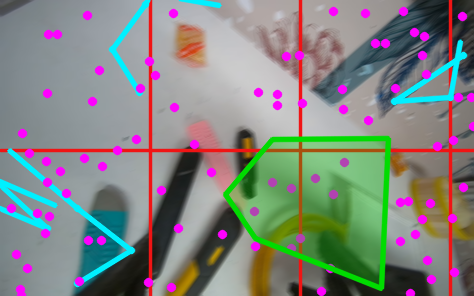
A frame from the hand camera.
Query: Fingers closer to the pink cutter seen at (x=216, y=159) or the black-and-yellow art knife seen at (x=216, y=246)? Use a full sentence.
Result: Checking the black-and-yellow art knife seen at (x=216, y=246) against the pink cutter seen at (x=216, y=159), the one nearer my gripper is the black-and-yellow art knife.
